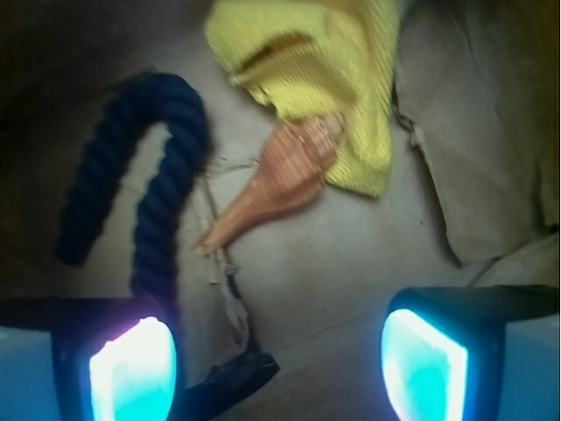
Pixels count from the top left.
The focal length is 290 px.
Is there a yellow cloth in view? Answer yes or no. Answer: Yes.
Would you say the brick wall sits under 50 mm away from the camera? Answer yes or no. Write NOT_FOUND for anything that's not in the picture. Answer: NOT_FOUND
